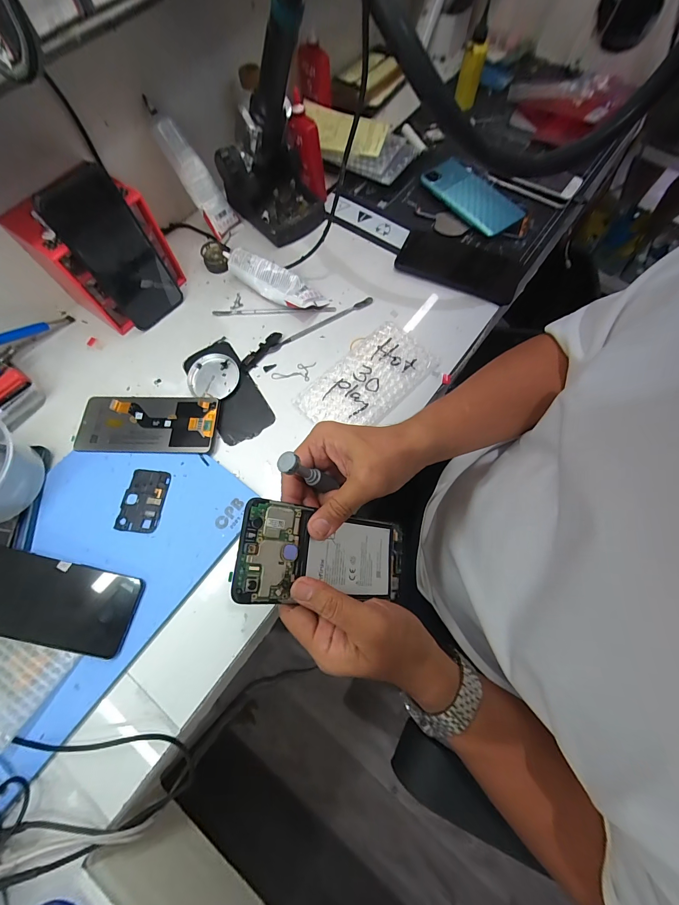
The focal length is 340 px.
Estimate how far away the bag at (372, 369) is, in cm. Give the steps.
Opposite edges: (313, 424), (412, 339)
Physical size across the view ≈ 16.6 cm
Size in the image = √((412 - 313)² + (424 - 339)²) = 130 px
Depth = focal length · physical size / size in the image = 340 · 16.6 / 130 = 43.4 cm
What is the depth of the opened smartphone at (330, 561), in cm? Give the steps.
Opposite edges: (238, 547), (399, 575)
Physical size across the view ≈ 14.0 cm
Size in the image = √((399 - 238)² + (575 - 547)²) = 163 px
Depth = focal length · physical size / size in the image = 340 · 14.0 / 163 = 29.2 cm
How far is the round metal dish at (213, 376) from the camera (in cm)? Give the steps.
Opposite edges: (186, 376), (240, 376)
Physical size across the view ≈ 6.9 cm
Size in the image = 240 - 186 = 54 px
Depth = focal length · physical size / size in the image = 340 · 6.9 / 54 = 43.4 cm
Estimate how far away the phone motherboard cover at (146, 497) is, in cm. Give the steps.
Opposite edges: (154, 471), (134, 533)
Physical size across the view ≈ 7.2 cm
Size in the image = √((154 - 134)² + (533 - 471)²) = 65 px
Depth = focal length · physical size / size in the image = 340 · 7.2 / 65 = 37.7 cm
